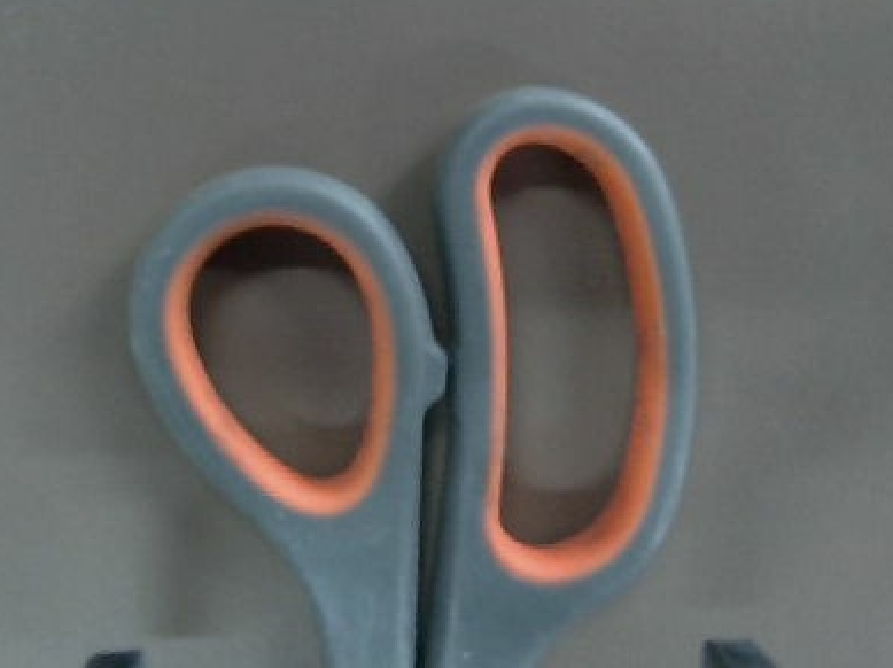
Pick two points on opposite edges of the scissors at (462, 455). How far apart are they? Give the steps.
Physical span ≈ 6.7 cm
Endpoints: (275, 540), (694, 352)
Span in pixels = √((694 − 275)² + (540 − 352)²) = 459 px
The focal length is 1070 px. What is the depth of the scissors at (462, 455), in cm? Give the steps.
Distance from the camera = focal length × physical span ÷ span in pixels = 1070 × 6.7 ÷ 459 = 15.6 cm
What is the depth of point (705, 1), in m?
0.150
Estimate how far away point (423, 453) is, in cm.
15.4
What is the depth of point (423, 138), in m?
0.151
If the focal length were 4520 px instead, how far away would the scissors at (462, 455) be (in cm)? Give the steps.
Distance from the camera = focal length × physical span ÷ span in pixels = 4520 × 6.7 ÷ 459 = 66.0 cm
